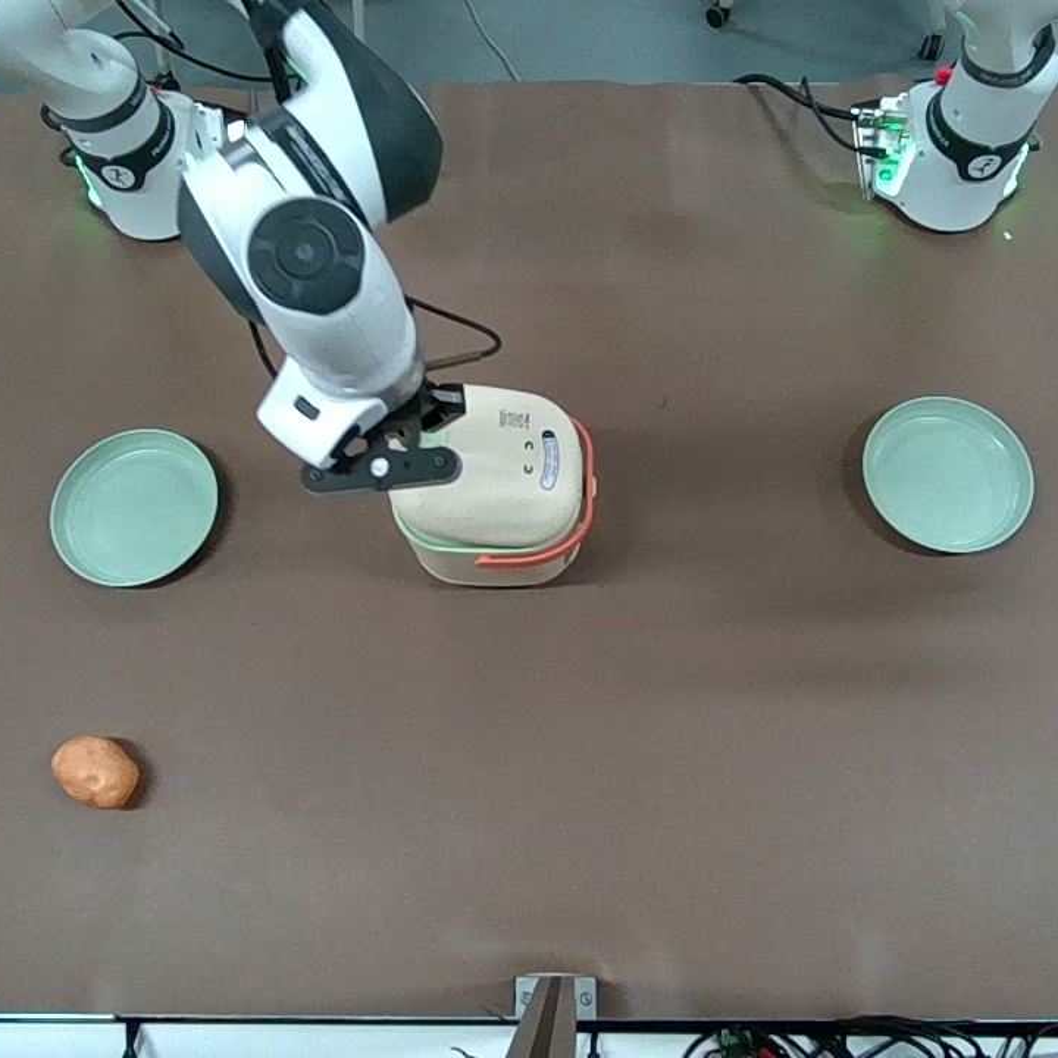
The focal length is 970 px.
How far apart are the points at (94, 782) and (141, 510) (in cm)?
32.7
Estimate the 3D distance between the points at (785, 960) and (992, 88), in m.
0.958
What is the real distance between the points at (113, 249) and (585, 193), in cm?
63.6
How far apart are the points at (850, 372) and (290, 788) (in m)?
0.824
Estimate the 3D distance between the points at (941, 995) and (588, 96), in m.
1.186
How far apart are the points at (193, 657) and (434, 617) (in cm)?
27.6
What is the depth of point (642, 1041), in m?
0.960
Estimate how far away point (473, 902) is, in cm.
100.1
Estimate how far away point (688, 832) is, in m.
1.017
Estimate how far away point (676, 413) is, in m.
1.190
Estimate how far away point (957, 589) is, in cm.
110.4
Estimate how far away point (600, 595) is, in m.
1.113
